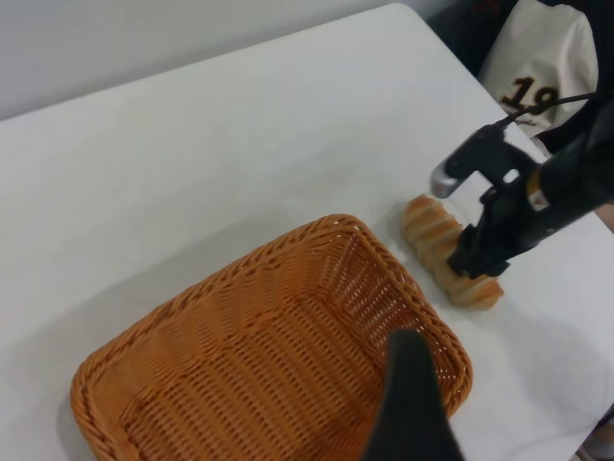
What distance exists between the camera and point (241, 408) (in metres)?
0.475

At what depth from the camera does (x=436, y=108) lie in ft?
2.545

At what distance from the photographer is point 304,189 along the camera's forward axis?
0.623 meters

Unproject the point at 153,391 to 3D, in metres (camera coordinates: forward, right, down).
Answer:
(0.457, -0.123, 0.120)

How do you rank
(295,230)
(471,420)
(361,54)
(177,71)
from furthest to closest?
1. (361,54)
2. (177,71)
3. (471,420)
4. (295,230)

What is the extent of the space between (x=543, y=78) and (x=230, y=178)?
0.600 metres

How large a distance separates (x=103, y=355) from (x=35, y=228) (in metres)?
0.170

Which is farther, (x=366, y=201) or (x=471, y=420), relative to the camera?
(x=366, y=201)

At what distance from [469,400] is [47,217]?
1.363 ft

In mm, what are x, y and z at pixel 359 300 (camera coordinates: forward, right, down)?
(536, 42, 58)

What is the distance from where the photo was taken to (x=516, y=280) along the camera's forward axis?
666 millimetres

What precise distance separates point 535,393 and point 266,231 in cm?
31.6

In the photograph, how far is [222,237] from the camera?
0.555 metres

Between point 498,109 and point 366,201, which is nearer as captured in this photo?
point 366,201

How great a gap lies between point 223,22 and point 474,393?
1.542ft

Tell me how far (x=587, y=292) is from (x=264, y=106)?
1.428ft

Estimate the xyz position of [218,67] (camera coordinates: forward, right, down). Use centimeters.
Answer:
(66.5, -10.7, -19.0)

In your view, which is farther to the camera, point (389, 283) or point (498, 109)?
point (498, 109)

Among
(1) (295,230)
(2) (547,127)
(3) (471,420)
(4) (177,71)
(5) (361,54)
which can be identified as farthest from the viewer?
(2) (547,127)

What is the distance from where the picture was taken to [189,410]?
46.0 cm

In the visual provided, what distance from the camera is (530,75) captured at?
3.113 ft

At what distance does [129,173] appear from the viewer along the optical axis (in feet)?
1.812

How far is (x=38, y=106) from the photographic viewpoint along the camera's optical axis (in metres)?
0.575
